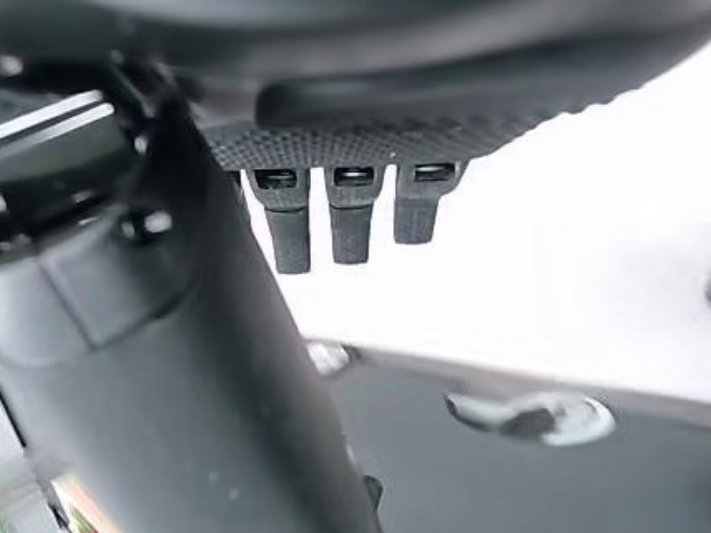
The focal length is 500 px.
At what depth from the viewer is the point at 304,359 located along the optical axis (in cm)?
7.9

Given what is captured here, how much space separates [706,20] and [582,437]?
0.721 m

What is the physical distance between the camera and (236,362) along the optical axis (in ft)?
0.211

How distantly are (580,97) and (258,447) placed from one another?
5.9 cm

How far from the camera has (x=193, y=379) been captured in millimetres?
60

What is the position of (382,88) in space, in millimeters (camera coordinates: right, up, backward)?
(3, 19, -57)

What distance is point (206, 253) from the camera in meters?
0.060

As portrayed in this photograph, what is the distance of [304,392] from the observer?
0.252ft

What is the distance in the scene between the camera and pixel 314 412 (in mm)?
79

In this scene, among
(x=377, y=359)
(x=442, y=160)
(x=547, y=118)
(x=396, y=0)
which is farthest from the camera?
(x=377, y=359)

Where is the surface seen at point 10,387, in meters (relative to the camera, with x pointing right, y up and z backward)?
(-0.043, -0.015, -0.057)

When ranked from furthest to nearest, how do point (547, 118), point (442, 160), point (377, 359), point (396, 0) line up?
point (377, 359), point (442, 160), point (547, 118), point (396, 0)

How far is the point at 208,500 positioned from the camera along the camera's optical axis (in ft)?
0.215

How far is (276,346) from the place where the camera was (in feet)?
0.233

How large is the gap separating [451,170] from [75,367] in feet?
0.315

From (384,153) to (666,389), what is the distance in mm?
715

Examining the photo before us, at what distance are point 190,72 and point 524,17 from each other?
0.106 ft

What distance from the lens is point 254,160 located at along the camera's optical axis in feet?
0.284

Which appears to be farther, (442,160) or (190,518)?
(442,160)

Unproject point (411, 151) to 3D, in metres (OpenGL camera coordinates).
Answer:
(0.009, 0.019, -0.089)

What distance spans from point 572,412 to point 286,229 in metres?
0.694

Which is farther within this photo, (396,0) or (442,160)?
(442,160)

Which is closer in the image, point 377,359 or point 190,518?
point 190,518
